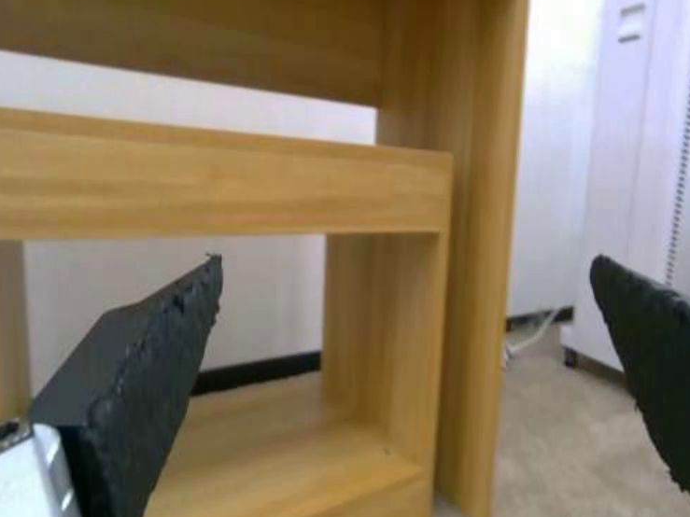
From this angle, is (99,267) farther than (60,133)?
Yes

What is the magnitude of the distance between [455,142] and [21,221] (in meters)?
0.63

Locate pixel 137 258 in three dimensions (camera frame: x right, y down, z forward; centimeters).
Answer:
(-48.1, -0.1, 108.7)

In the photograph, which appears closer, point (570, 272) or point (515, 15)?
point (515, 15)

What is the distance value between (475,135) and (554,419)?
0.71 m

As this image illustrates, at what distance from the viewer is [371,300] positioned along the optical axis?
0.89m

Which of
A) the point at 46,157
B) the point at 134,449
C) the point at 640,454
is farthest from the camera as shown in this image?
the point at 640,454

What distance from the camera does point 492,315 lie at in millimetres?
742

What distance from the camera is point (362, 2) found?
3.123 feet

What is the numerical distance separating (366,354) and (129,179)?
539 mm

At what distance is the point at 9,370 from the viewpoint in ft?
1.71

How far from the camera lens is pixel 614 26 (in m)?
1.32

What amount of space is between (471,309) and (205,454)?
492mm

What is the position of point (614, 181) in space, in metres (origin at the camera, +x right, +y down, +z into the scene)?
(0.814, -0.175, 1.316)

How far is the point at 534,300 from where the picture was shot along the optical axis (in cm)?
186.0

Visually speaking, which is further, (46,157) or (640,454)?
(640,454)

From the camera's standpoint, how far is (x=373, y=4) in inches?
38.01

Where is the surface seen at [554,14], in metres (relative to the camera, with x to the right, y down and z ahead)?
(0.808, -0.707, 1.710)

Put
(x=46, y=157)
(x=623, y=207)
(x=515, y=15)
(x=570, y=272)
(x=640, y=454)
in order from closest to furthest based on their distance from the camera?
(x=46, y=157)
(x=515, y=15)
(x=640, y=454)
(x=623, y=207)
(x=570, y=272)

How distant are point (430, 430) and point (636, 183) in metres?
0.93

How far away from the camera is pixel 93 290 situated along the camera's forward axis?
1.05m

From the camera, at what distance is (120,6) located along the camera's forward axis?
74.6cm

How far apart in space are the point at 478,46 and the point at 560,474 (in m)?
0.69
